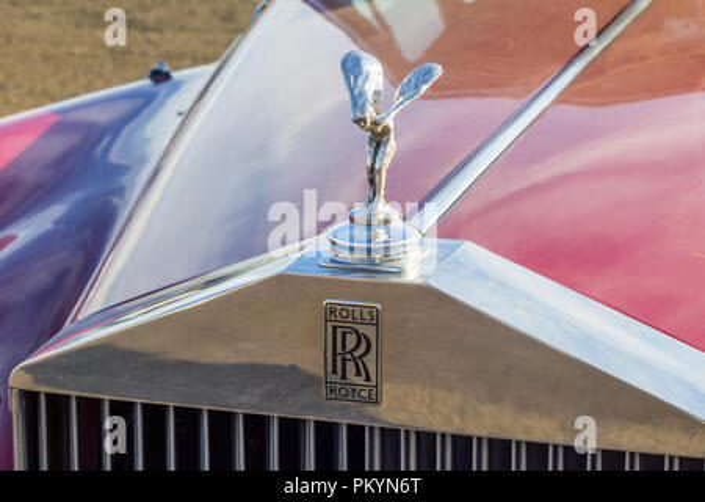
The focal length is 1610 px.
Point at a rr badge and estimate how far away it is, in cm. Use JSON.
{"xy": [351, 350], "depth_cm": 95.1}
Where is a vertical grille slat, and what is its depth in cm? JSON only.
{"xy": [43, 433], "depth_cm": 104.2}
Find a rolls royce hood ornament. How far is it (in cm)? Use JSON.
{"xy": [375, 214], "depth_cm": 97.6}
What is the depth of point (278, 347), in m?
0.97
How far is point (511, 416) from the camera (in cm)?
94.8
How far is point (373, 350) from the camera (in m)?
0.95
